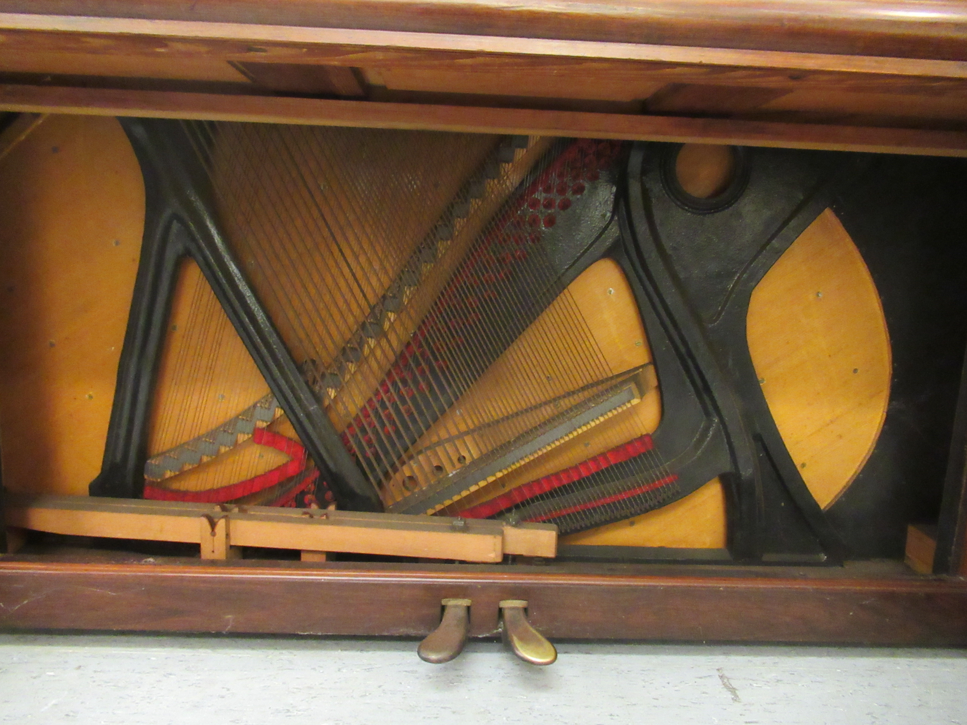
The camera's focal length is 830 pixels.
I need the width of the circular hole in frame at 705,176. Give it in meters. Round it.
0.13 m

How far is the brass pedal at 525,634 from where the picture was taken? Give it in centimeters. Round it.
105 cm

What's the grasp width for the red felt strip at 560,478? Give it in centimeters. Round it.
2 cm

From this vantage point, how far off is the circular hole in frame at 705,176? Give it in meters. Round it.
1.23 m

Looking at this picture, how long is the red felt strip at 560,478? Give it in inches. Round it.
12 in

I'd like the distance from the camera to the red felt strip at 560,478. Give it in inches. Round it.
49 in

